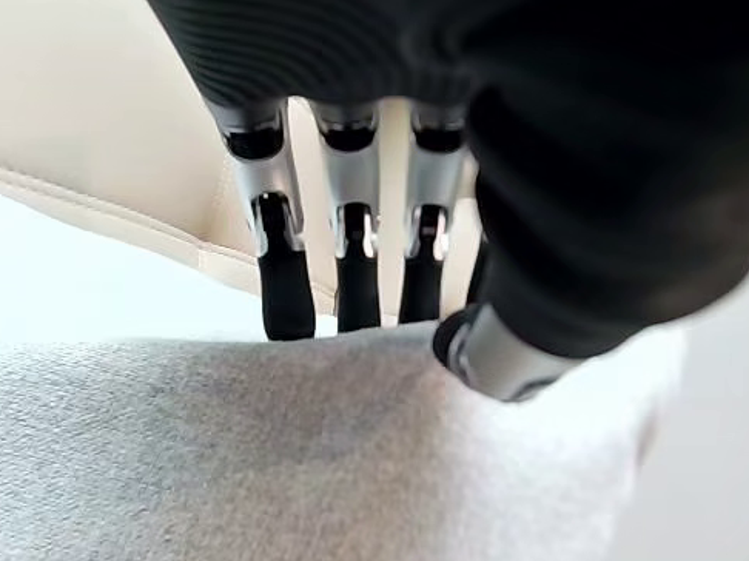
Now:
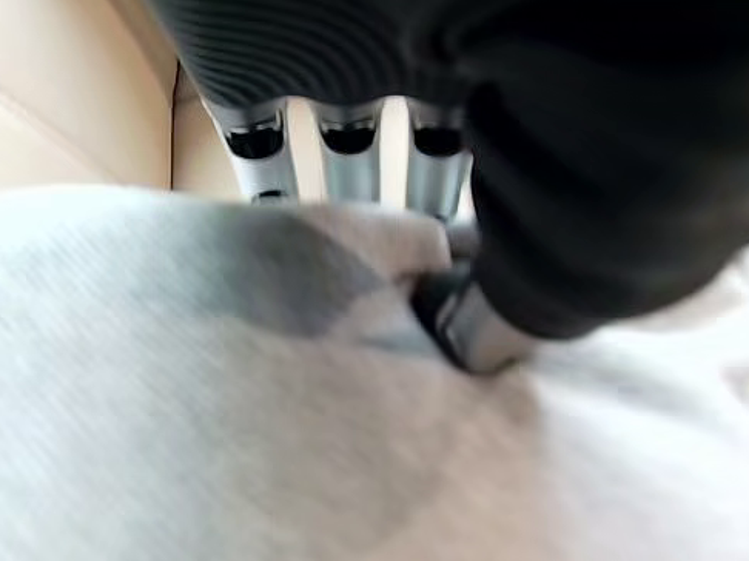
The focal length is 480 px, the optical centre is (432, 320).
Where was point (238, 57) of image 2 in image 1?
on the gripper
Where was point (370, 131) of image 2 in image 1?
on the gripper
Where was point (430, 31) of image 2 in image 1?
on the gripper
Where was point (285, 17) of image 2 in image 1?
on the gripper
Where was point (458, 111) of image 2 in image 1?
on the gripper
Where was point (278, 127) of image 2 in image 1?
on the gripper
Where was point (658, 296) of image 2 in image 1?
on the gripper
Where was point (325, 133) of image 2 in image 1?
on the gripper
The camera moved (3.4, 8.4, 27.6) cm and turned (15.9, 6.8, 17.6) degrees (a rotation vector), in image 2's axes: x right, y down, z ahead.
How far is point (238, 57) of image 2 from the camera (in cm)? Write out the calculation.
In image 1: it moves with the camera, so can't triangulate
Estimated depth ≈ 8.1 cm
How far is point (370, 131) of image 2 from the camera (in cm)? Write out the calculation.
In image 1: it moves with the camera, so can't triangulate
Estimated depth ≈ 12.7 cm
